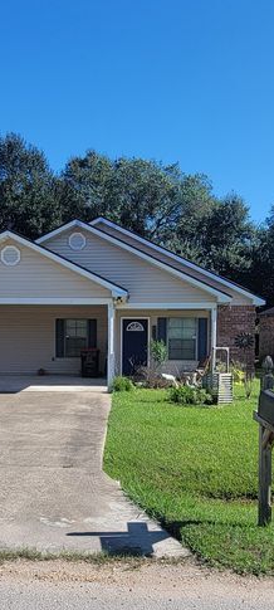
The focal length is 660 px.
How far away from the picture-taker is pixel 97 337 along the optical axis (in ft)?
72.6

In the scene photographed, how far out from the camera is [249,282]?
130ft

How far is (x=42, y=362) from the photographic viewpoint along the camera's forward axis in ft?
73.0

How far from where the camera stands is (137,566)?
4.73 m

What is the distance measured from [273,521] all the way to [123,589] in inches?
77.6

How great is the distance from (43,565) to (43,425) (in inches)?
267

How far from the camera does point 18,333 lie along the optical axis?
73.3 feet

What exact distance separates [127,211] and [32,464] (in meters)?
33.6

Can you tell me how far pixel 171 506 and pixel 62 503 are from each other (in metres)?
1.10

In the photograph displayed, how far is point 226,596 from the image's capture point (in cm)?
421

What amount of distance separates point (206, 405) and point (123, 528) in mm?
8902

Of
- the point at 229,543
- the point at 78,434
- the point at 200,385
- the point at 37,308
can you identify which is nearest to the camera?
the point at 229,543

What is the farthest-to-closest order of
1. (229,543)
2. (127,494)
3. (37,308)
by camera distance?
1. (37,308)
2. (127,494)
3. (229,543)

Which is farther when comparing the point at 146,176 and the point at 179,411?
the point at 146,176

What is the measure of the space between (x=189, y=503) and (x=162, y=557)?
1.53 meters

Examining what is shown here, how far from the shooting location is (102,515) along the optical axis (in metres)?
6.10

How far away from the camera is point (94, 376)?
21518 mm

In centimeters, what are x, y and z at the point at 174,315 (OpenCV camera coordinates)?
(115, 36, 2095)

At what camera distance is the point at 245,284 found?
39641 mm

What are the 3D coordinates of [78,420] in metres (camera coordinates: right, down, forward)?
(-1.08, 2.15, 12.04)

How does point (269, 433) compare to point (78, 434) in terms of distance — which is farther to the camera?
point (78, 434)

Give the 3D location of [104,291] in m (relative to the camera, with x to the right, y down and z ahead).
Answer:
(-0.85, -0.33, 17.49)

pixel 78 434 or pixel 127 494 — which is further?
pixel 78 434
